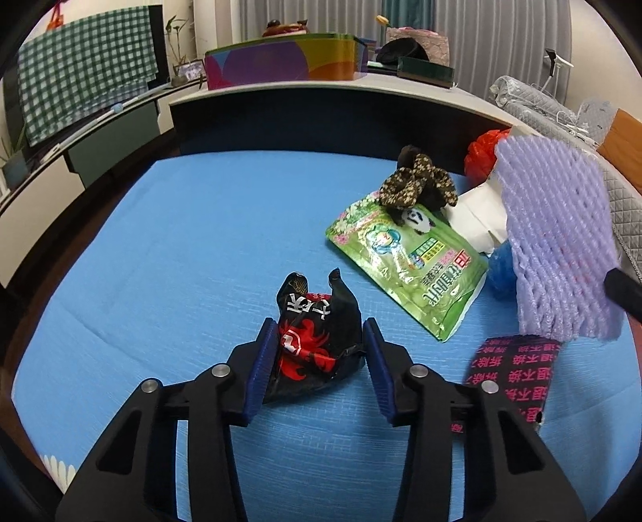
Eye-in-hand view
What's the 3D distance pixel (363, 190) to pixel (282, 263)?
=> about 122 mm
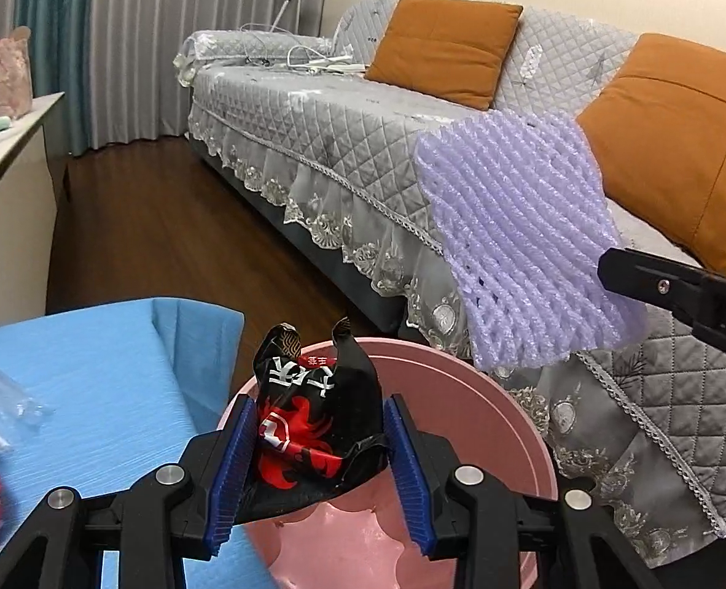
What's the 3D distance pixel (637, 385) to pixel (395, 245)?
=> about 387 mm
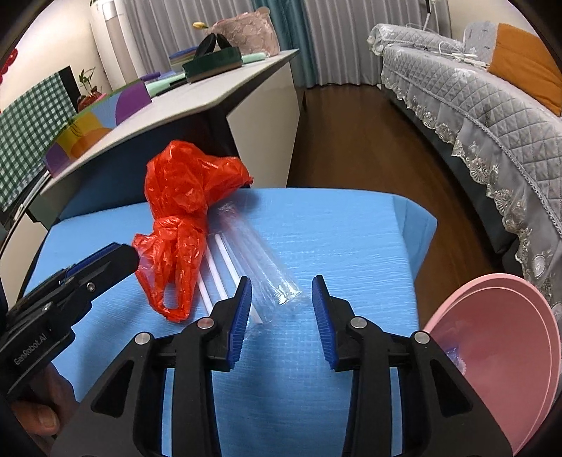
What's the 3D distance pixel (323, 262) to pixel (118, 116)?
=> about 455 mm
